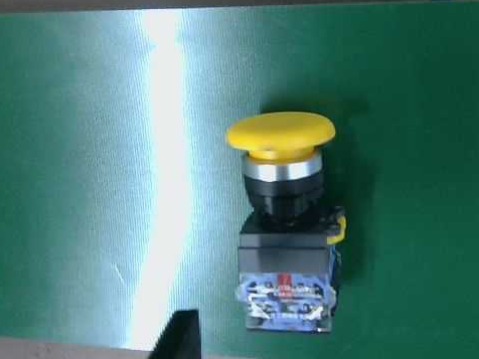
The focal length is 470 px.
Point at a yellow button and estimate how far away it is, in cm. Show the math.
Position in the image: (284, 135)
Edge pixels: (226, 136), (333, 136)
Apparent span = 333 - 226 = 107 px
Actual span ~ 3.8 cm
Distance = focal length * actual span / apparent span = 470 * 3.8 / 107 = 16.7 cm
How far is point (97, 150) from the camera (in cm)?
19.9
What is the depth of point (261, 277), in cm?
16.1
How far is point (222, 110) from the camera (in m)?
0.188
